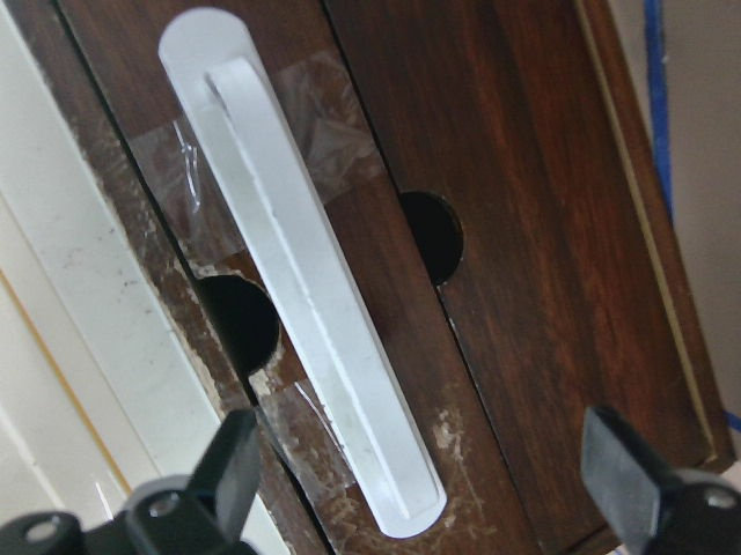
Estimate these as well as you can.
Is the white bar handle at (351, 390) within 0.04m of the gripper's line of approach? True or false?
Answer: true
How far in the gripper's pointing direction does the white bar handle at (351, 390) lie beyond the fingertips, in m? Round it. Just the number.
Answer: 0.01
